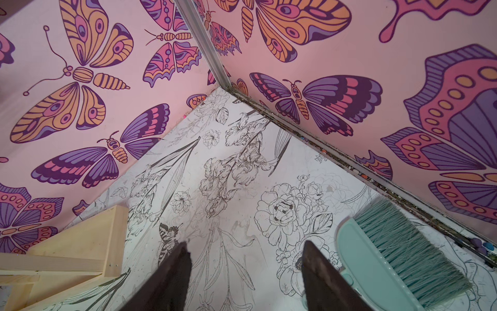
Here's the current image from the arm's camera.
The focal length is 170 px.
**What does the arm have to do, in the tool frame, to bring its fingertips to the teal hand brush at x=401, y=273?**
21.0 cm to the right, 15.2 cm down, 8.1 cm forward

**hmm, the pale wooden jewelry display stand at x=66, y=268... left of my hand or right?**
left

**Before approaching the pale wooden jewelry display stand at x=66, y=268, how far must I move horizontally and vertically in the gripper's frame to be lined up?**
32.7 cm to the left, 23.2 cm down

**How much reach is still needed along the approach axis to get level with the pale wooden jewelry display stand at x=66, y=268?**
around 13.2 cm

